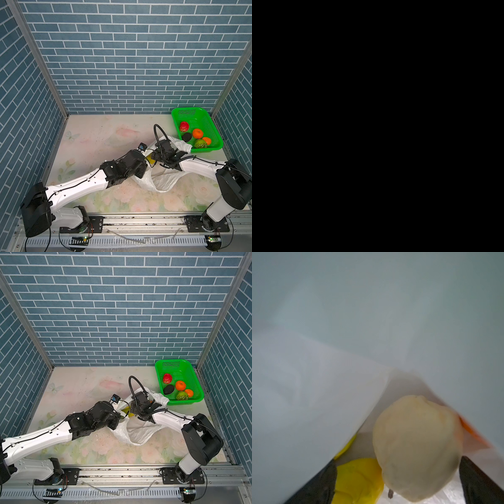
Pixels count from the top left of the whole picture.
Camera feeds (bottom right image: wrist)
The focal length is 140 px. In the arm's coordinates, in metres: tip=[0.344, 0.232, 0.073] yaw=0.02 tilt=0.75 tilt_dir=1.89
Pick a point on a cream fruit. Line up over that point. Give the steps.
Cream fruit: at (416, 448)
Where the gripper would land: (396, 462)
Error right in the image ≈ 0.014 m
Error up in the image ≈ 0.009 m
Image right, in the arm's axes = (cos(yaw), sin(yaw)) = (cos(0.02), sin(0.02)) = (1.000, 0.020)
Image up, in the arm's axes = (-sin(yaw), cos(yaw)) = (-0.020, 1.000)
Move = error right × image right + error up × image up = 0.014 × (1.000, 0.020) + 0.009 × (-0.020, 1.000) = (0.014, 0.009) m
Target = tip + move = (0.344, 0.232) + (0.014, 0.009) = (0.358, 0.241) m
Length of the move = √(0.014² + 0.009²) = 0.017 m
Lined up to begin with (within 0.02 m)? 0.017 < 0.02, so yes
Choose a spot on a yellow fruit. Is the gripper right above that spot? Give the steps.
Yellow fruit: at (359, 479)
Where the gripper would land: (396, 462)
Error right in the image ≈ -0.039 m
Error up in the image ≈ -0.021 m
Image right, in the arm's axes = (cos(yaw), sin(yaw)) = (cos(0.02), sin(0.02)) = (1.000, 0.020)
Image up, in the arm's axes = (-sin(yaw), cos(yaw)) = (-0.020, 1.000)
Move = error right × image right + error up × image up = -0.039 × (1.000, 0.020) + (-0.021) × (-0.020, 1.000) = (-0.039, -0.022) m
Target = tip + move = (0.344, 0.232) + (-0.039, -0.022) = (0.305, 0.210) m
Length of the move = √((-0.039)² + (-0.022)²) = 0.045 m
Lined up (within 0.02 m)? 0.045 ≥ 0.02, so no
